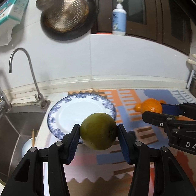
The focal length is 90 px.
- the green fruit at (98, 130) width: 1.8 in
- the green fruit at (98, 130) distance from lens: 3.7 in
